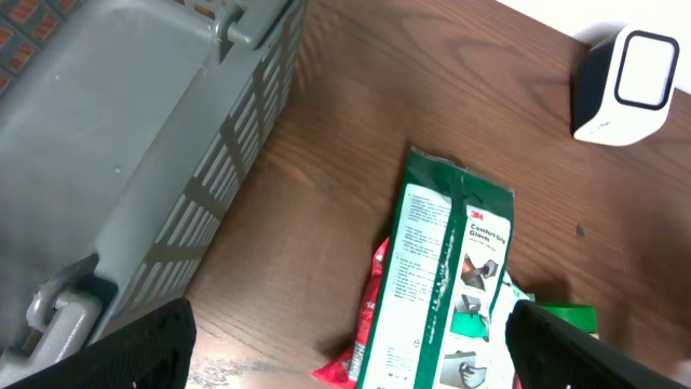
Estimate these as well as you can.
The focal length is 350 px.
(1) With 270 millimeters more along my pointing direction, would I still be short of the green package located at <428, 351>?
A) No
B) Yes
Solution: A) No
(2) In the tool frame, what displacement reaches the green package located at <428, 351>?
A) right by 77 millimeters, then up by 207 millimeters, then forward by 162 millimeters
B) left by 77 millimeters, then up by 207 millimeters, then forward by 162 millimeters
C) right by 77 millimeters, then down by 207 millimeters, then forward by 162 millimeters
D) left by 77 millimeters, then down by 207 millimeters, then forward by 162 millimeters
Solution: C) right by 77 millimeters, then down by 207 millimeters, then forward by 162 millimeters
